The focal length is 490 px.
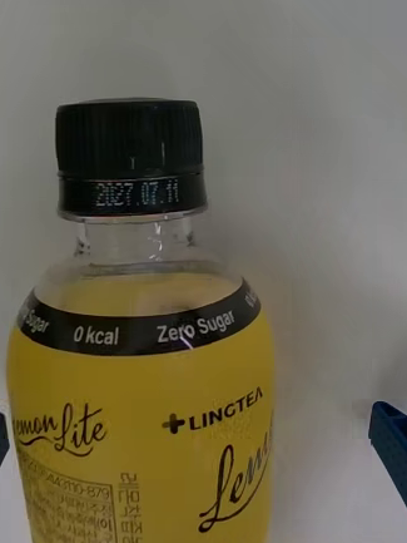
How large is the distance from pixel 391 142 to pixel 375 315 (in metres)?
0.046

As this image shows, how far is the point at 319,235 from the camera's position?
0.437 ft

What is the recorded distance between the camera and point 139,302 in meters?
0.093

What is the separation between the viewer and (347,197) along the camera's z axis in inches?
5.08

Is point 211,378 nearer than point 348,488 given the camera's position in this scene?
Yes

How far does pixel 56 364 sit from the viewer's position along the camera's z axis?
0.092 meters

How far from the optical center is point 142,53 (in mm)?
130

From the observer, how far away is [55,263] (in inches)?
6.05

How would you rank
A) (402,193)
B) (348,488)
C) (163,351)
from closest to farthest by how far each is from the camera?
1. (163,351)
2. (402,193)
3. (348,488)

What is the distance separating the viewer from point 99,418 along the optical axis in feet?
0.293

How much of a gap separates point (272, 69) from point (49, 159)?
6.8 centimetres

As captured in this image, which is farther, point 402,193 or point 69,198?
point 402,193

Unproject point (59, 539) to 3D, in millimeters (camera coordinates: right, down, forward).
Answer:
(-31, 57, 102)

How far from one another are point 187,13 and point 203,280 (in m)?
0.071

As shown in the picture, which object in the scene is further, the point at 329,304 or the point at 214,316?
the point at 329,304

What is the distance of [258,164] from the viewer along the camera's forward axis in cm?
13.1

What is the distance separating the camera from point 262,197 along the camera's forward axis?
0.439ft

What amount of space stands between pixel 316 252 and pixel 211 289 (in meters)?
0.046

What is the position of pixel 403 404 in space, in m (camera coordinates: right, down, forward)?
(0.058, 0.038, 0.142)

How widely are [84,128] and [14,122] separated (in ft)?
0.206

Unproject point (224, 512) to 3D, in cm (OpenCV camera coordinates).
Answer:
(0.4, 5.0, 10.0)

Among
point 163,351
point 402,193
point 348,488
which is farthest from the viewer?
point 348,488

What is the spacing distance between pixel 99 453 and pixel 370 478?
98 mm
